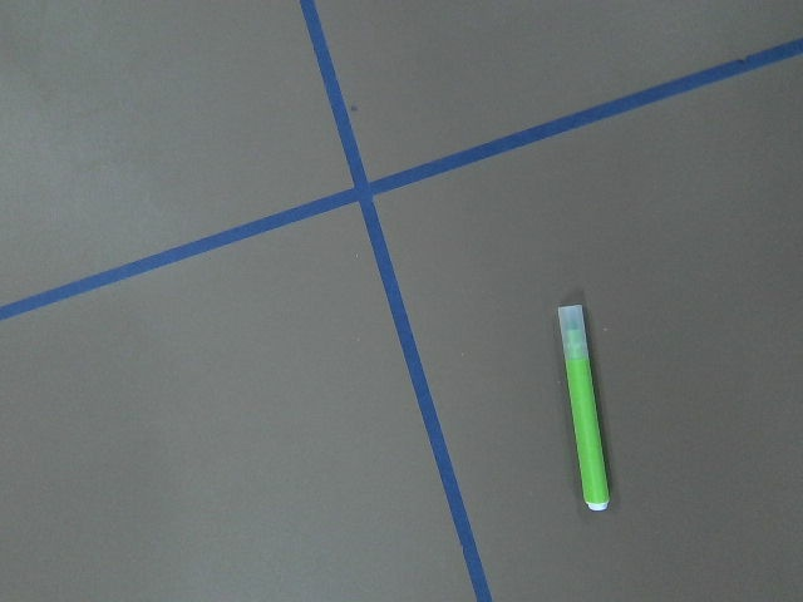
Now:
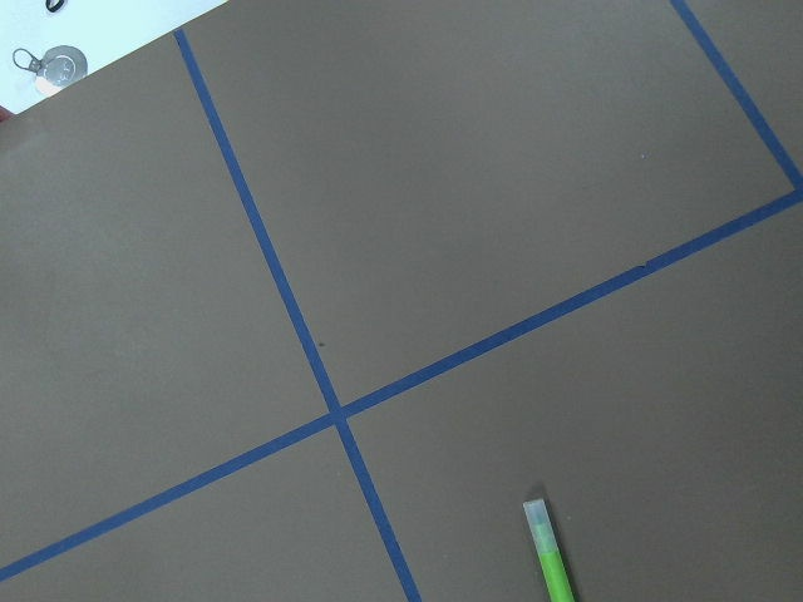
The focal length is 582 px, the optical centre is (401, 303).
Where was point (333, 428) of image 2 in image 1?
[356, 204]
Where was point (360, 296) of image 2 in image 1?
[406, 57]
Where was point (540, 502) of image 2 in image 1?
[577, 307]
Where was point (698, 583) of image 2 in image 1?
[730, 410]
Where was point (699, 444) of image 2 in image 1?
[763, 267]
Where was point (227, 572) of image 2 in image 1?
[224, 344]
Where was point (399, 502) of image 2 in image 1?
[421, 291]
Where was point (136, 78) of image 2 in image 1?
out of view
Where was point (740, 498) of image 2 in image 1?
[796, 329]
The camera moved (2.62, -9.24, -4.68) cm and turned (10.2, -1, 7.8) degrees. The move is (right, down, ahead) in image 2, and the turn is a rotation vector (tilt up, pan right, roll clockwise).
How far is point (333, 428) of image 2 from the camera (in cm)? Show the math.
Match in image 1: (356, 204)
Lens distortion: small
Without the rotation = (356, 204) rotated by (-10.2, 1, -7.8) degrees = (361, 315)
Parallax in y = 315 - 428 = -113 px
Pixels from centre = 315 - 303 = 12 px
Depth = (focal length · move down - pixels from centre · move ahead) / parallax = (582 · (-9.24) - 12 · (-4.68)) / (-113) = (-5377.68 - (-56.16)) / (-113) = -5321.52 / (-113) = 47.1 cm
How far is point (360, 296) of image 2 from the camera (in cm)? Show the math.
Match in image 1: (406, 57)
Lens distortion: small
Without the rotation = (406, 57) rotated by (-10.2, 1, -7.8) degrees = (391, 172)
Parallax in y = 172 - 296 = -124 px
Pixels from centre = 172 - 303 = -131 px
Depth = (focal length · move down - pixels from centre · move ahead) / parallax = (582 · (-9.24) - (-131) · (-4.68)) / (-124) = (-5377.68 - 613.08) / (-124) = -5990.76 / (-124) = 48.3 cm
